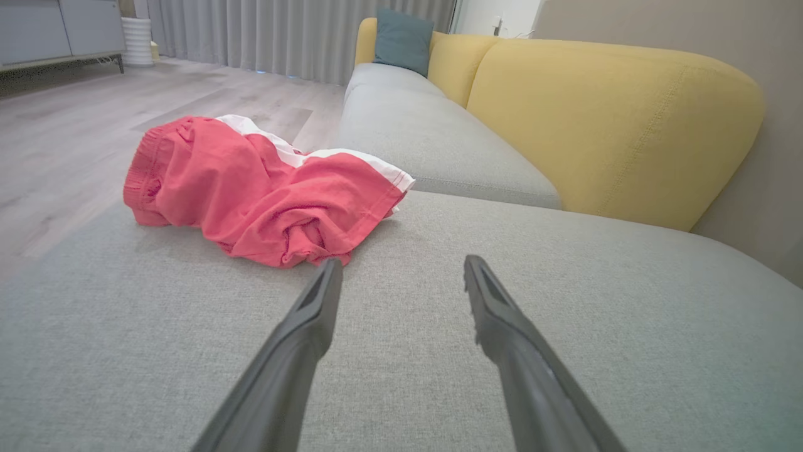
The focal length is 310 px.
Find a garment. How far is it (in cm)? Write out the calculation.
Location: (250, 188)
Edge pixels: (134, 155), (375, 228)
Apparent size = √((375 - 134)² + (228 - 155)²) = 252 px
True size ≈ 23.1 cm
Distance = focal length · true size / apparent size = 310 · 23.1 / 252 = 28.4 cm
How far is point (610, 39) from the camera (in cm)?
109.2
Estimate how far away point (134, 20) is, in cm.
233.2
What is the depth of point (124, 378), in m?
0.182
